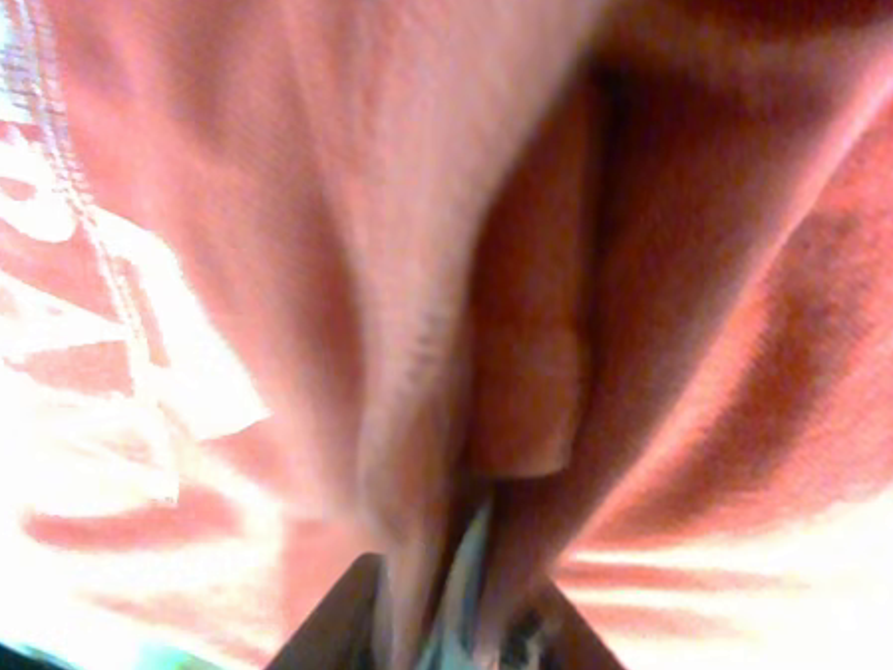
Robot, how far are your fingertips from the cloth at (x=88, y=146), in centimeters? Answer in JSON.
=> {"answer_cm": 12.0}
